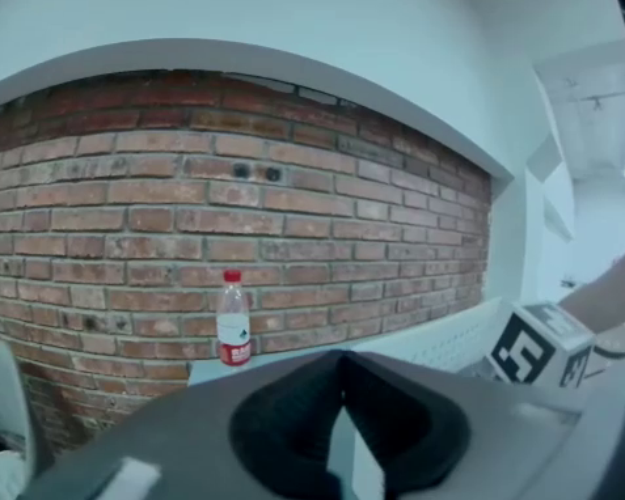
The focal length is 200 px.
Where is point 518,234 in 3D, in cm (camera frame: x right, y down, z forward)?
(97.2, -8.0, 64.6)

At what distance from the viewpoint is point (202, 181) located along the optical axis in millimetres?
399

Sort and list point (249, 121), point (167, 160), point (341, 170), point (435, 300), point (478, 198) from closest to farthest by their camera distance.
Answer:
point (167, 160), point (249, 121), point (341, 170), point (435, 300), point (478, 198)

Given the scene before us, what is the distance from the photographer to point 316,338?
50.7 centimetres

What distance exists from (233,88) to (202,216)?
0.320 m

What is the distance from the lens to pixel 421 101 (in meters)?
0.407

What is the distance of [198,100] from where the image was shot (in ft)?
1.220

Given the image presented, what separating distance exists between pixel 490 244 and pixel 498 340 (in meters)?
0.832

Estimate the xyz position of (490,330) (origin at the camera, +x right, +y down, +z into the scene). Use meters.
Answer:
(0.302, 0.140, 0.243)

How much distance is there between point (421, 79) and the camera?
404 mm

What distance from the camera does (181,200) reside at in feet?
1.272

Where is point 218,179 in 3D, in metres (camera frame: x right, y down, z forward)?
(-0.210, -0.154, 0.409)

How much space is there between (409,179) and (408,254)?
0.249 metres

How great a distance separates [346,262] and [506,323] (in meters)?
0.390

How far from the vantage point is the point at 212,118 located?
38.9cm

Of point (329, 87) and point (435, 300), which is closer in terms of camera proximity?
point (329, 87)

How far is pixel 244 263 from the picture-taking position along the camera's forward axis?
440 mm

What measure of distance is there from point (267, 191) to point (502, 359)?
0.589 m

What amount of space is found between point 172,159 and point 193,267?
242 millimetres

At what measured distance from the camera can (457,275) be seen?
702 millimetres

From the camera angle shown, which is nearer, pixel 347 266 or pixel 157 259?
pixel 157 259

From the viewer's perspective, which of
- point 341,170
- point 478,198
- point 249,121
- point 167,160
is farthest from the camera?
point 478,198

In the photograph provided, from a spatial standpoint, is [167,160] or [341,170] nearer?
[167,160]
